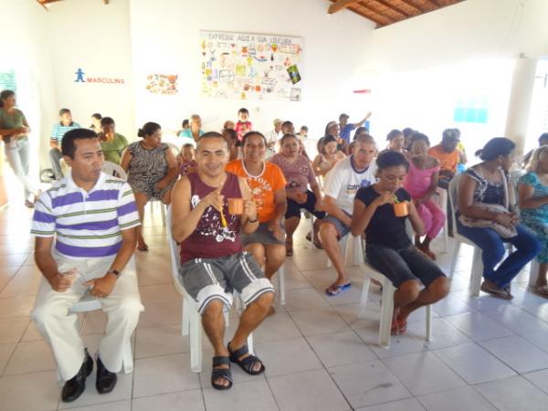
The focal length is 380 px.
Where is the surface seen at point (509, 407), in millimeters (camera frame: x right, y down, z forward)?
(1041, 896, 1704)

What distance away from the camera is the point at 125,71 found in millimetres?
7895

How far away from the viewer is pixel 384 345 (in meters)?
2.14

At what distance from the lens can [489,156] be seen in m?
2.70

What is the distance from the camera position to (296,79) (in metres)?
8.13

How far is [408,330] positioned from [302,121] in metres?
6.65

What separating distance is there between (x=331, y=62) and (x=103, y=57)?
4702mm

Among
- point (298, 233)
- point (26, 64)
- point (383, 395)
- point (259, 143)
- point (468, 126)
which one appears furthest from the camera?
point (468, 126)

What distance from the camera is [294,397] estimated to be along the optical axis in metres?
1.74

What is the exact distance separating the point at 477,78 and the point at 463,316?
5658mm

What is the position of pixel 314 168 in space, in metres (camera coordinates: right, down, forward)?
(0.46, -0.42, 4.33)

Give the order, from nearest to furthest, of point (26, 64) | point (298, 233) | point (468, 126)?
point (298, 233)
point (26, 64)
point (468, 126)

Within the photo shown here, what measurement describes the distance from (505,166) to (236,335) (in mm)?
2200

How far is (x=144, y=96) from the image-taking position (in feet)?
24.2

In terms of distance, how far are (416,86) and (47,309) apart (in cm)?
804

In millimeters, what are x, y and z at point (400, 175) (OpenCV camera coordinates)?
(705, -165, 2145)

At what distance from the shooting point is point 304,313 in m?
2.47

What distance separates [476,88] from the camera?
272 inches

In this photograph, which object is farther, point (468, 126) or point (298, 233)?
point (468, 126)

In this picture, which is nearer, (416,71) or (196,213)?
(196,213)

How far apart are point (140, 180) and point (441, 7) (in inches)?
241

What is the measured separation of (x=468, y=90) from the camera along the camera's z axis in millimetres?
7074

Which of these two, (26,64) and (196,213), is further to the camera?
(26,64)
